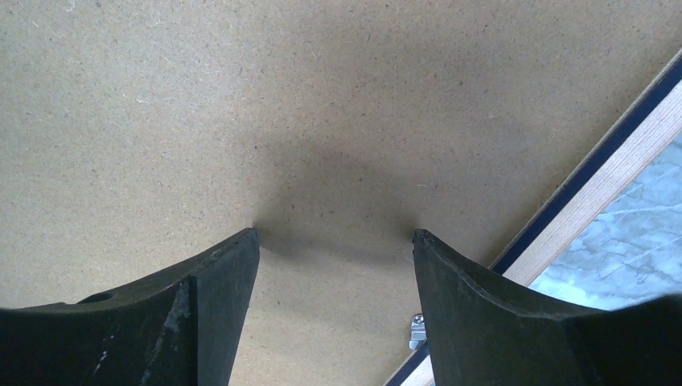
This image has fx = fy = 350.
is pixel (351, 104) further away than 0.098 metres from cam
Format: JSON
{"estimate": true}
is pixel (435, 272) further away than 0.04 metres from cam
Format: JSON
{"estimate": true}
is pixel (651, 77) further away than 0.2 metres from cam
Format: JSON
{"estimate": false}
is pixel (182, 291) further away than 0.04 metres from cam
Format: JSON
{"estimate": true}
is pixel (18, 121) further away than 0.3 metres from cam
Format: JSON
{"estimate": false}
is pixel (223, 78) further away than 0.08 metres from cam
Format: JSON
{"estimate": true}
